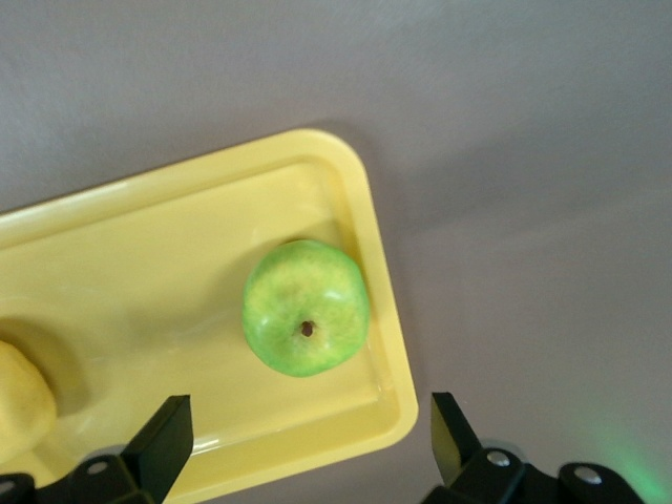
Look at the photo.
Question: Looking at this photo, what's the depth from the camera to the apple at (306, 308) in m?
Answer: roughly 0.225 m

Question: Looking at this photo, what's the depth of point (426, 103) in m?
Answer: roughly 0.254 m

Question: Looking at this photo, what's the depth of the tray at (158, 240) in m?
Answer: roughly 0.264 m

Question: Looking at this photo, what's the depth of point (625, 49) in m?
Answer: roughly 0.255 m

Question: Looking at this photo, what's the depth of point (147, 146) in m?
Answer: roughly 0.244 m

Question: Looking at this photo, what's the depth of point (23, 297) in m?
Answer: roughly 0.267 m

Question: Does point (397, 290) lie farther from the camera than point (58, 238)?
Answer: yes

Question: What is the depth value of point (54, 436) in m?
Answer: roughly 0.316 m

